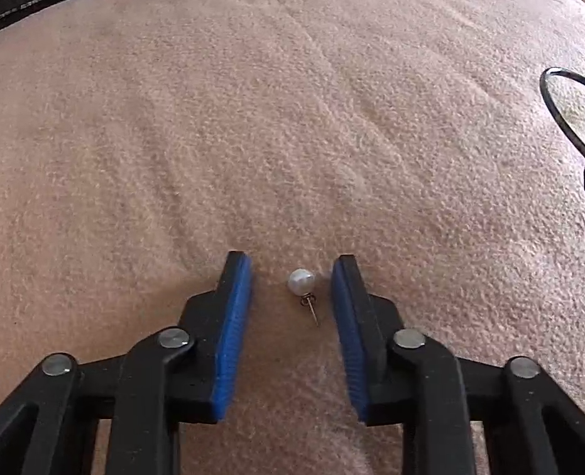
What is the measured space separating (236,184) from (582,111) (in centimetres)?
21.5

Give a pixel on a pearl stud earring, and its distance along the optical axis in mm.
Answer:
(301, 281), 122 mm

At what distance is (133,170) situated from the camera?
14.3cm

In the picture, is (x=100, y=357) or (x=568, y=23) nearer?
(x=100, y=357)

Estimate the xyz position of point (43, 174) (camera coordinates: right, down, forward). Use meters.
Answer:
(-0.106, -0.022, 0.139)

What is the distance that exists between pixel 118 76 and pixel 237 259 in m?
0.127

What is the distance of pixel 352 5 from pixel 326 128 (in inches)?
4.87

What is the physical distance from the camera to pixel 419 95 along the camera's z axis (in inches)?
6.94

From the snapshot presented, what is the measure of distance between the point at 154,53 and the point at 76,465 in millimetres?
193

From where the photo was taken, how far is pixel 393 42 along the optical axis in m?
0.201

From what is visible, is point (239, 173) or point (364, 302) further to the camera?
point (239, 173)

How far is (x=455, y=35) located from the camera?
0.696ft

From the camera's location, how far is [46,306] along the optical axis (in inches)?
4.43

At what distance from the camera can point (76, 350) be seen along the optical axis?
0.351 feet

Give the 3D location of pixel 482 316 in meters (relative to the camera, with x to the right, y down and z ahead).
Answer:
(0.065, 0.030, 0.121)

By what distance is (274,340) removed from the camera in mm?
115

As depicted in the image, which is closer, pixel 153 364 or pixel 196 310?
pixel 153 364

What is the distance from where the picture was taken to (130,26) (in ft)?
0.646

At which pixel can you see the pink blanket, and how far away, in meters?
(350, 123), 0.164 meters
